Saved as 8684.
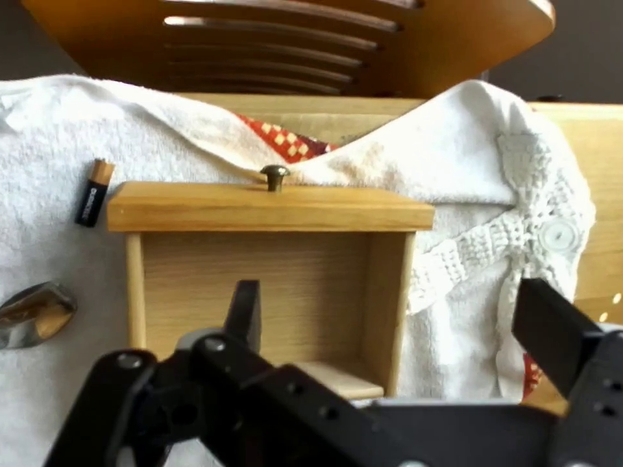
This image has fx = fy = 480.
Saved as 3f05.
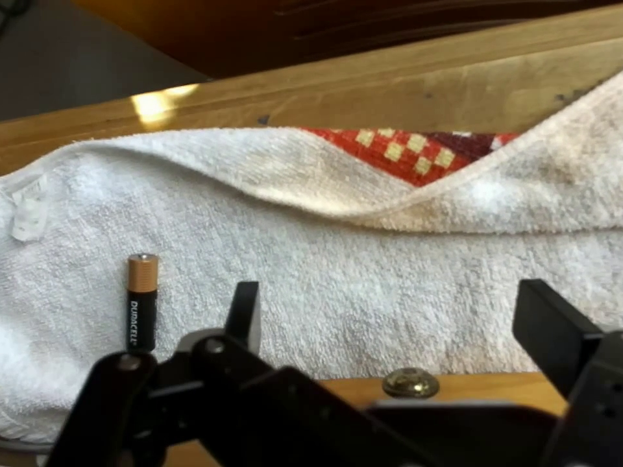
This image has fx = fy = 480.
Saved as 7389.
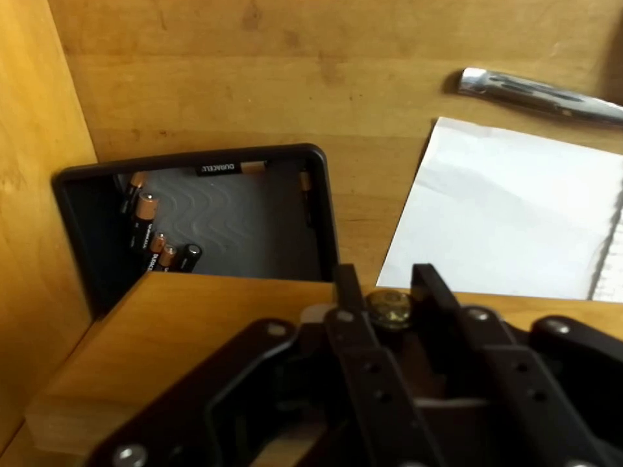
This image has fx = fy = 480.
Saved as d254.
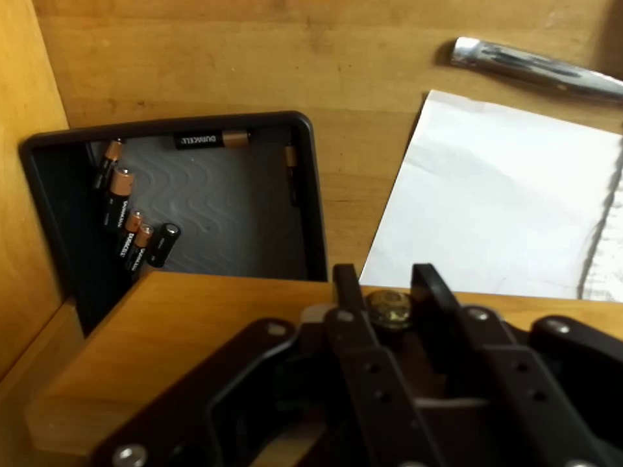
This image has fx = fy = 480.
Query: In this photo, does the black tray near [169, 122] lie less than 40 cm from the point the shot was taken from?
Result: yes
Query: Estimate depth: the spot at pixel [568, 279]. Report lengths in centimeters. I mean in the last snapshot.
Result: It's 35.4 cm away.
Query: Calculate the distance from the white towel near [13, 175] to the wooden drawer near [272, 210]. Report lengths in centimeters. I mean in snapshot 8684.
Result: Best guess: 18.3 cm.
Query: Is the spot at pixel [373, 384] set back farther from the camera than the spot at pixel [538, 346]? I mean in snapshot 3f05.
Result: yes
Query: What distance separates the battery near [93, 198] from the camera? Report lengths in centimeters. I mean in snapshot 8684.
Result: About 33.4 cm from the camera.
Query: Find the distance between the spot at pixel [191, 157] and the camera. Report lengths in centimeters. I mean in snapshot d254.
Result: About 31.3 cm from the camera.
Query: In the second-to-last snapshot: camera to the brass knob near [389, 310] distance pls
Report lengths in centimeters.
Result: About 15.3 cm from the camera.
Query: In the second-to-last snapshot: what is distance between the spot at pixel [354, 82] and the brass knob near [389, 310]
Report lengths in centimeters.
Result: My estimate is 18.2 cm.
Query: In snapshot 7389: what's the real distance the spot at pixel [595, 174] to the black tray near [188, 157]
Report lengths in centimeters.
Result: Best guess: 25.7 cm.
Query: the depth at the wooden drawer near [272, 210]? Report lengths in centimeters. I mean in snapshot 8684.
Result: Roughly 30.1 cm.
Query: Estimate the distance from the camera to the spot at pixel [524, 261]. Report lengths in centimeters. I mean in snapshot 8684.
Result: Close to 44.6 cm.
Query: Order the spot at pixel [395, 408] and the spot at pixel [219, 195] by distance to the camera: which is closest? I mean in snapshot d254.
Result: The spot at pixel [395, 408], it seems.
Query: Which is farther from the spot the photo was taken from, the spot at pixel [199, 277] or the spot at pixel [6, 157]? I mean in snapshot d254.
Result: Farther: the spot at pixel [6, 157]
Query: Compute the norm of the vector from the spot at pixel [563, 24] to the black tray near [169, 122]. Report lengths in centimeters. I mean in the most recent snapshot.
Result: I'd say 22.2 cm.
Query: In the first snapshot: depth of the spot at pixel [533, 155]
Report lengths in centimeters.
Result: Around 42.1 cm.
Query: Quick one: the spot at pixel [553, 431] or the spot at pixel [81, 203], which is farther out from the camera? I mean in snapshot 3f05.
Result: The spot at pixel [81, 203] is further.
